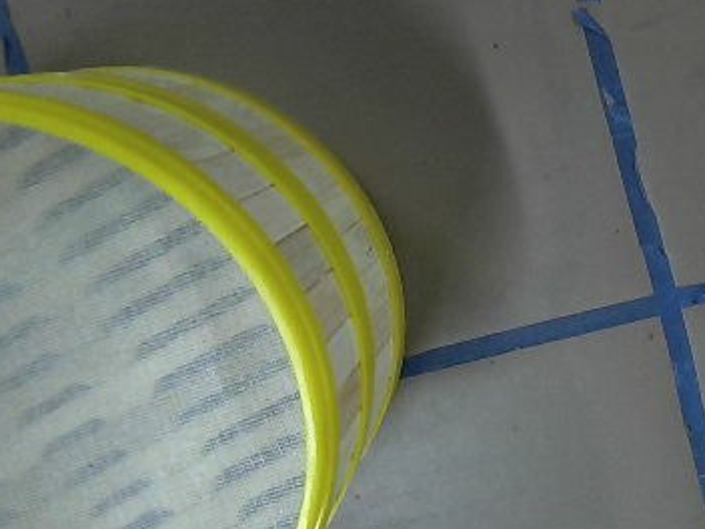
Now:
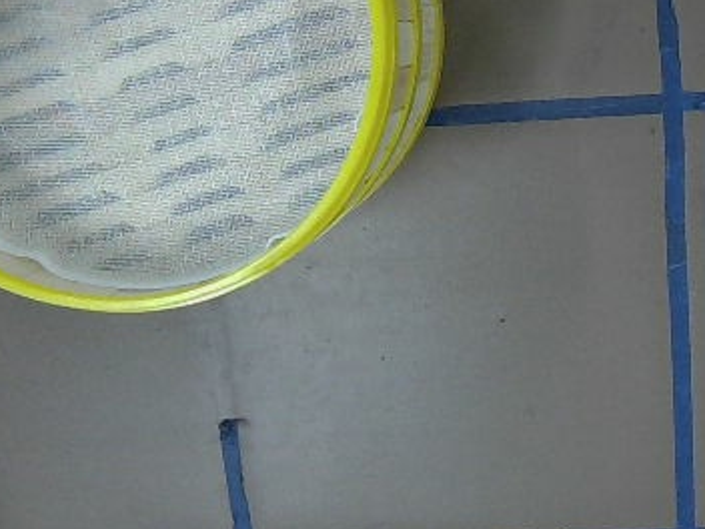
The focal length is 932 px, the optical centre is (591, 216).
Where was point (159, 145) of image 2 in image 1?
[99, 508]
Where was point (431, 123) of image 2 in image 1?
[406, 375]
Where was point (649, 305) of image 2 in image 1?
[687, 522]
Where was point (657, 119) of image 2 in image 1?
[654, 323]
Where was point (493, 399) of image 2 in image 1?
out of view
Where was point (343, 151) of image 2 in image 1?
[301, 479]
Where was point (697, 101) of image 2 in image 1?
[695, 295]
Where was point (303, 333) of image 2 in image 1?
out of view
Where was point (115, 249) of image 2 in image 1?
out of view
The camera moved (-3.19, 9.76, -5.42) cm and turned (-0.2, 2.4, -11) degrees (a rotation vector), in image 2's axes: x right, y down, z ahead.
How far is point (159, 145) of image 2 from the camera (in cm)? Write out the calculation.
Same point in image 1: (99, 508)
Lens distortion: small
Corrected for the turn = (99, 508) rotated by (0.2, -2.4, 11) degrees = (1, 406)
Shift in y = 406 - 145 = 261 px
Pixels from centre = 406 - 216 = 190 px
Depth = (focal length * move down - pixels from centre * move ahead) / shift = (932 * 9.76 - 190 * (-5.42)) / 261 = (9096.32 - (-1029.8)) / 261 = 10126.12 / 261 = 38.8 cm
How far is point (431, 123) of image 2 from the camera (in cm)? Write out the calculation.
Same point in image 1: (406, 375)
Lens distortion: small
Corrected for the turn = (406, 375) rotated by (0.2, -2.4, 11) degrees = (338, 331)
Shift in y = 331 - 123 = 208 px
Pixels from centre = 331 - 216 = 115 px
Depth = (focal length * move down - pixels from centre * move ahead) / shift = (932 * 9.76 - 115 * (-5.42)) / 208 = (9096.32 - (-623.3)) / 208 = 9719.62 / 208 = 46.7 cm
